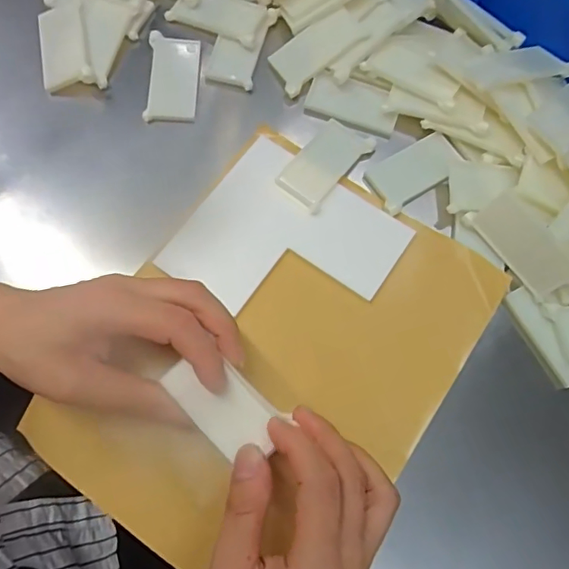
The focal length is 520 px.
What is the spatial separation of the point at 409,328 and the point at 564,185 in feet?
0.489

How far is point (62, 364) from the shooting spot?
26.4 centimetres

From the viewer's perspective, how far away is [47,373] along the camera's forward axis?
26.7cm

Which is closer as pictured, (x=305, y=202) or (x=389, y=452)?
(x=389, y=452)

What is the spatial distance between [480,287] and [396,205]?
8.0cm

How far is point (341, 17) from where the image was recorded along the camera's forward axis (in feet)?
1.304

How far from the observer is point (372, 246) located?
1.232 ft

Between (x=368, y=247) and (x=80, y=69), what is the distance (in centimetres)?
24.4

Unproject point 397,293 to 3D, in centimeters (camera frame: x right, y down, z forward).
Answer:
(7.6, 0.6, 34.8)

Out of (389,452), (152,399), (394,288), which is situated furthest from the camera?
(394,288)

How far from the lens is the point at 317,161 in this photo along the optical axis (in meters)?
0.372

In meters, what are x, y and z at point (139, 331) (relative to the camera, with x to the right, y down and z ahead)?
(-0.073, 0.024, 0.263)

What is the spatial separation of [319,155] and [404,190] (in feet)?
0.217

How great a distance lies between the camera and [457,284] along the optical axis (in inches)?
13.57

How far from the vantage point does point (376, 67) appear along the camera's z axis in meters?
0.393

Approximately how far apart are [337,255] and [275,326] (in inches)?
3.09

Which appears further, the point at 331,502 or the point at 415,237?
the point at 415,237

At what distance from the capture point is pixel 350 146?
37.9 cm

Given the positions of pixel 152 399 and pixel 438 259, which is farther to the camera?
pixel 438 259

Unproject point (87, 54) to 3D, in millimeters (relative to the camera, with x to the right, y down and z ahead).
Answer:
(-141, -165, 372)

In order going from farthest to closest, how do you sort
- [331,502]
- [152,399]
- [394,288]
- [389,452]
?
[394,288]
[389,452]
[152,399]
[331,502]

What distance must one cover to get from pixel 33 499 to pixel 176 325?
202mm

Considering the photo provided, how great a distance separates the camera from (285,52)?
39.9 cm
